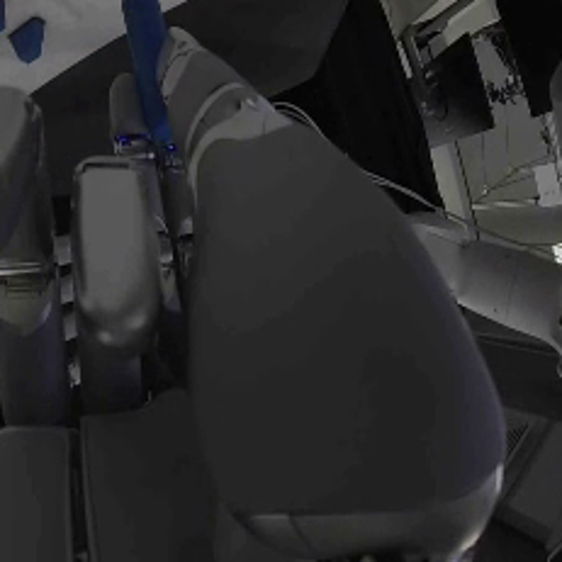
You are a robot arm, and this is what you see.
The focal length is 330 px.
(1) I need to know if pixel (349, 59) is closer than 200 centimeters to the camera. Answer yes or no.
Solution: Yes
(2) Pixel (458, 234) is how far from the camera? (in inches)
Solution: ~19.0 inches
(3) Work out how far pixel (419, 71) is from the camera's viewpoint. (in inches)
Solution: ~46.5 inches
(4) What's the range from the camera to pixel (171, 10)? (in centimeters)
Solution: ~20.5 centimeters
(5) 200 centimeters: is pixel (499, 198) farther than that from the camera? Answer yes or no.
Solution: Yes
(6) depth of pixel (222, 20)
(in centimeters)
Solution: ~25.7 centimeters
